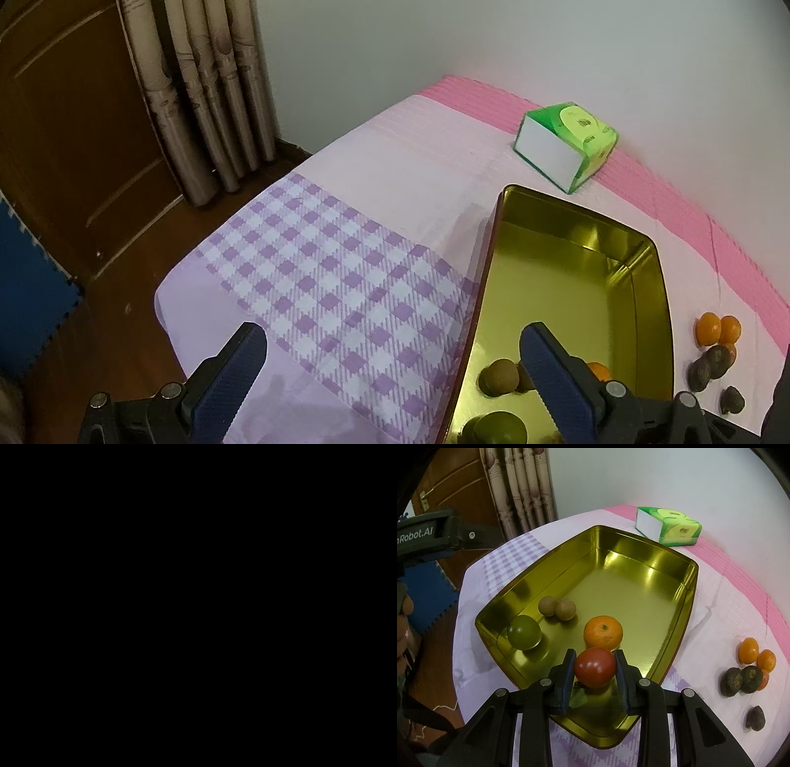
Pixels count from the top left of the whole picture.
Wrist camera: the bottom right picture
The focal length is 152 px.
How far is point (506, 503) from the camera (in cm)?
63.4
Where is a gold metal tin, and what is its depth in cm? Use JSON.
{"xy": [642, 585], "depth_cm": 20.2}
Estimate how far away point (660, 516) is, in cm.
22.7
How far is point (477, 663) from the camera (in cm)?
14.2
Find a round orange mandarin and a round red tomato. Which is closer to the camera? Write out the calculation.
Round orange mandarin: pixel (602, 632), depth ≈ 13.5 cm
Round red tomato: pixel (594, 666), depth ≈ 9.5 cm
Depths: 9.5 < 13.5
Closer to the camera: round red tomato
